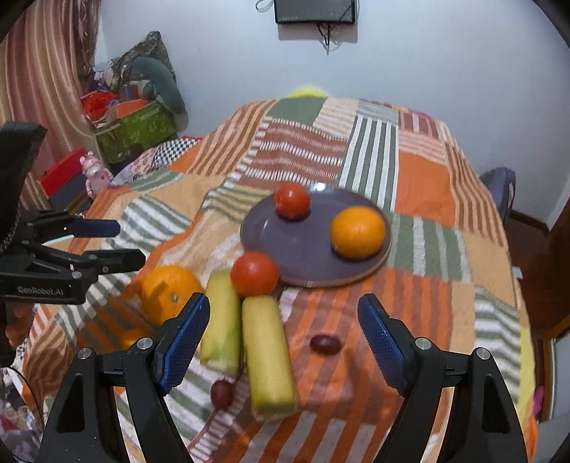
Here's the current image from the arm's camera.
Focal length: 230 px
The distance between the lens and the spot at (377,156) is 40.3 cm.
Weighing the spot at (441,319) against the spot at (385,355) for camera distance, the nearer is the spot at (385,355).
From the viewpoint of this photo, the spot at (307,293) is 22.5 cm away.
Between the spot at (172,406) and the spot at (196,353), the lens is nearest to the spot at (172,406).
The camera's distance to the spot at (362,418) comes out to 12.5 cm.
The distance of the spot at (196,353) from the spot at (362,418) is about 15.6 cm.
distance from the spot at (441,319) to the spot at (172,406) is roughly 27.3 cm
